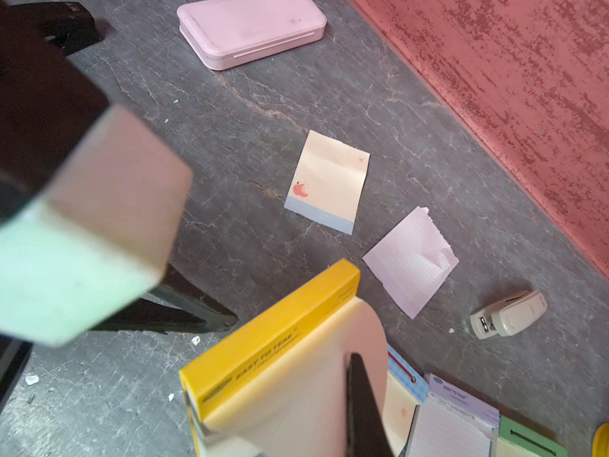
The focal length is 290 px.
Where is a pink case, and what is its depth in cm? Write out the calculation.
Pixel: (242, 27)
Opposite edges: (187, 40), (322, 13)
Apparent size = √((322 − 187)² + (40 − 13)²) = 138 px
Actual size ≈ 20.4 cm
Distance = focal length × actual size ÷ apparent size = 290 × 20.4 ÷ 138 = 42.9 cm
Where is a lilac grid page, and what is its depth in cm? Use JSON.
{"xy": [411, 261], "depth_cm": 36.6}
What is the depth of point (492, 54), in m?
0.450
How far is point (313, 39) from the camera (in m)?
0.460
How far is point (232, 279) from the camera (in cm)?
29.8
